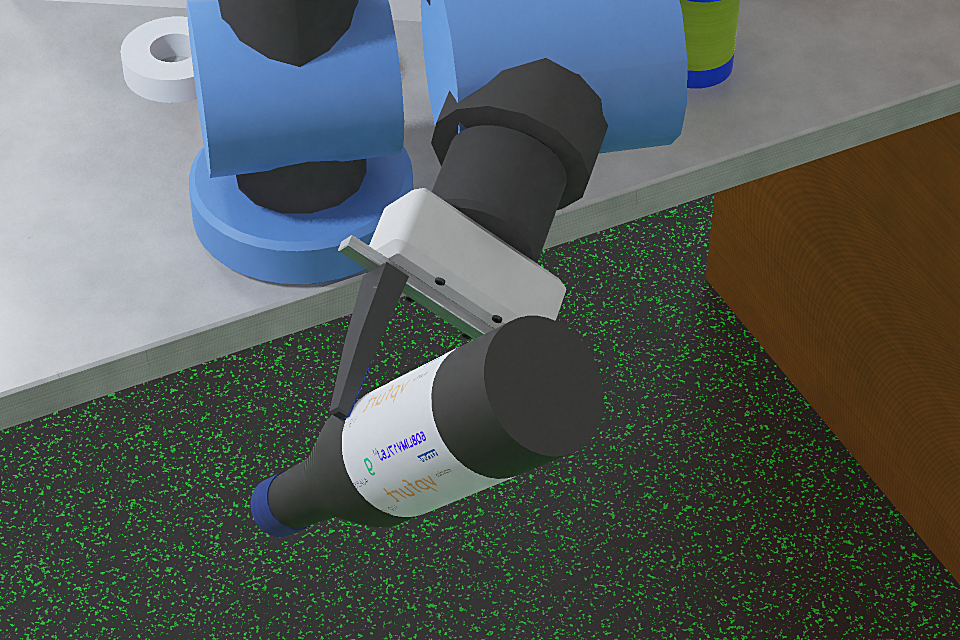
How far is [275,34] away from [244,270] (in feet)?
0.531

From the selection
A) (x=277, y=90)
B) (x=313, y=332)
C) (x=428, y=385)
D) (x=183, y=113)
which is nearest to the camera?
(x=428, y=385)

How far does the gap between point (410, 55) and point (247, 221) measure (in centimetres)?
23.4

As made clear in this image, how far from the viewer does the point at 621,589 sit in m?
2.342

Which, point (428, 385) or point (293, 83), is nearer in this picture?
point (428, 385)

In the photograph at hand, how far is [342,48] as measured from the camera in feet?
4.078

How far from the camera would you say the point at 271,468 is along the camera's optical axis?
2.465 meters

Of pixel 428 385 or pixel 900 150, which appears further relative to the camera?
pixel 900 150

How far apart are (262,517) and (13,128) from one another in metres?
0.478

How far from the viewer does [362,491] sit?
37.73 inches

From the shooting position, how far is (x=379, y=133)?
1.268 meters

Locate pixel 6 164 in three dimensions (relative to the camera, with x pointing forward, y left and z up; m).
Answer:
(1.399, 0.306, 0.101)

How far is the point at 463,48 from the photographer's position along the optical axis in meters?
1.041

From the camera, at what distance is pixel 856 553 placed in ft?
7.808

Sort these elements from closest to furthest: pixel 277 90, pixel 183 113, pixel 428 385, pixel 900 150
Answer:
1. pixel 428 385
2. pixel 277 90
3. pixel 183 113
4. pixel 900 150

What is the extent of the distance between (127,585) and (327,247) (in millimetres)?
1134

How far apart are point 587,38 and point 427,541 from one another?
139.6 centimetres

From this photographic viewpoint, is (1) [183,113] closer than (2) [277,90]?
No

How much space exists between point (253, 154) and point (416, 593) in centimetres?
114.6

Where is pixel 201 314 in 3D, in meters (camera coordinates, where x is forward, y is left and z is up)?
(1.300, 0.167, 0.003)

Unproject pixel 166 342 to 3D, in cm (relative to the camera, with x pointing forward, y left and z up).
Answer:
(128.5, 18.6, -1.3)

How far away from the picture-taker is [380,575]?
235.4cm

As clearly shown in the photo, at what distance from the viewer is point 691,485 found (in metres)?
2.450
